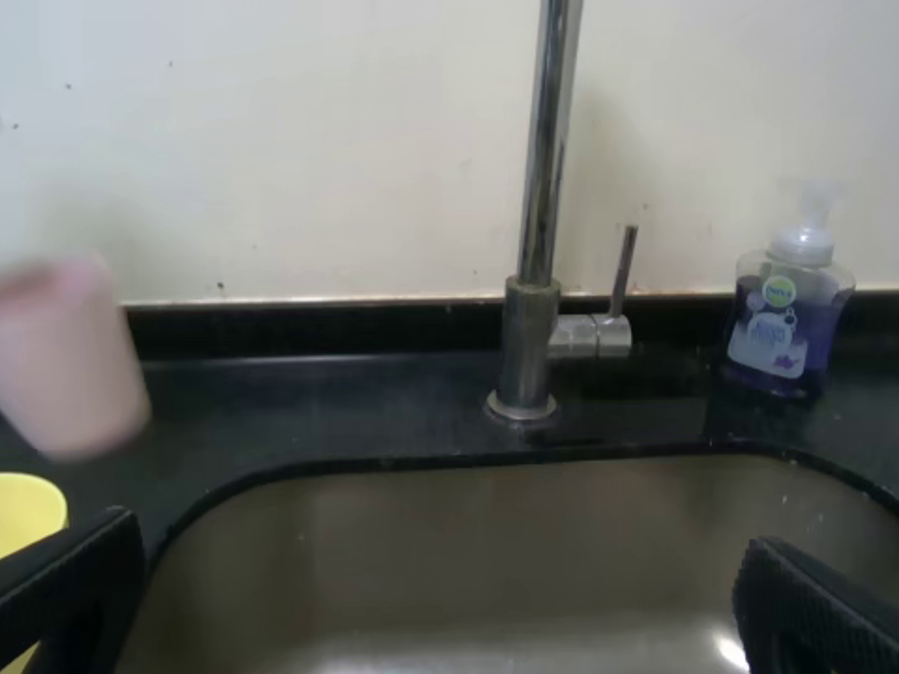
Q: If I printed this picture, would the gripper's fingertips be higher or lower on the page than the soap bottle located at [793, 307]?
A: The gripper's fingertips are lower in the picture.
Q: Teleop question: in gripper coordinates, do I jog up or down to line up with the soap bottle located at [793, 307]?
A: It's down in the gripper's frame.
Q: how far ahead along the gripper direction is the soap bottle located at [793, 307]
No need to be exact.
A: 13 in or so.
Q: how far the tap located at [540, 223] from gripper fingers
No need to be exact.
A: Roughly 12 in.
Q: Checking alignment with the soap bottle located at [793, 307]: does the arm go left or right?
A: Hmm, right.
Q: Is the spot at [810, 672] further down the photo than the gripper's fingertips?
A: Yes.
